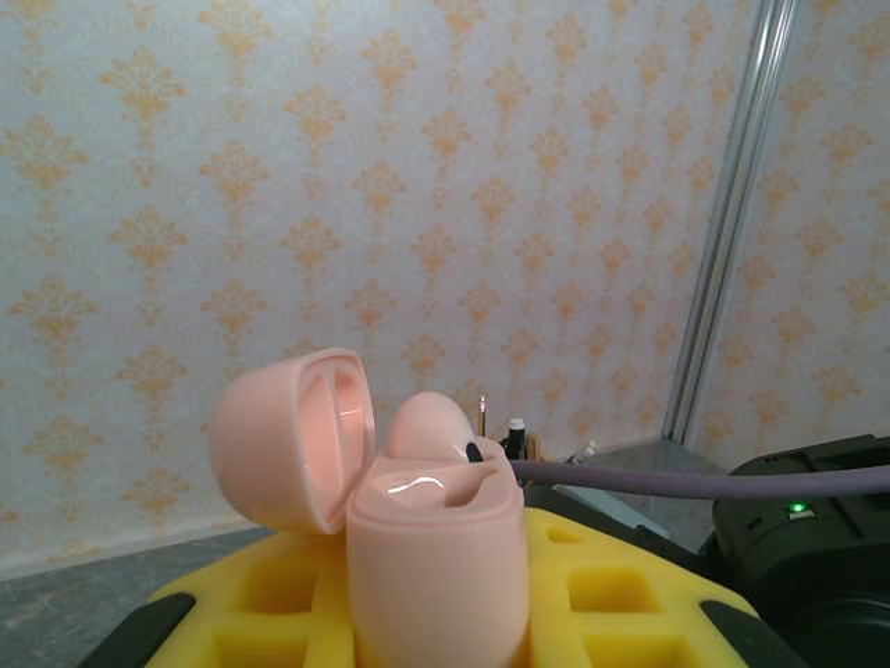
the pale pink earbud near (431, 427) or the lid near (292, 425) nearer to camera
The lid

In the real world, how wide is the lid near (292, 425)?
20 millimetres

